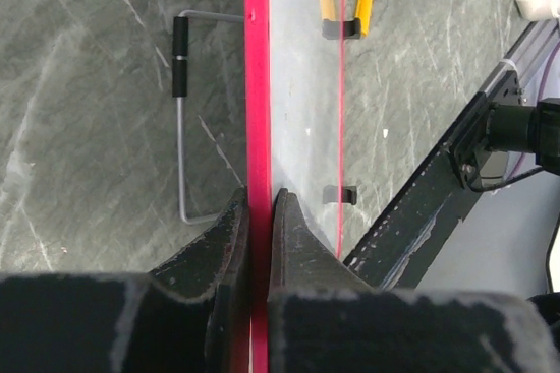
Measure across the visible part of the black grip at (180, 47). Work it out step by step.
True size ≈ 5.5 cm
Edges: (180, 16), (180, 97)
Apparent size = 97 - 16 = 81 px
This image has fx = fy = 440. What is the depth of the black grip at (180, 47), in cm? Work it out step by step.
Distance from the camera = focal length * true size / apparent size = 440 * 5.5 / 81 = 29.9 cm
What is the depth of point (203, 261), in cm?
8.5
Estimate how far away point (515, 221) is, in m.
0.723
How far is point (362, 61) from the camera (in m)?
0.435
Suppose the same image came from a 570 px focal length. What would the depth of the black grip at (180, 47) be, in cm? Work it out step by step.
Distance from the camera = focal length * true size / apparent size = 570 * 5.5 / 81 = 38.7 cm
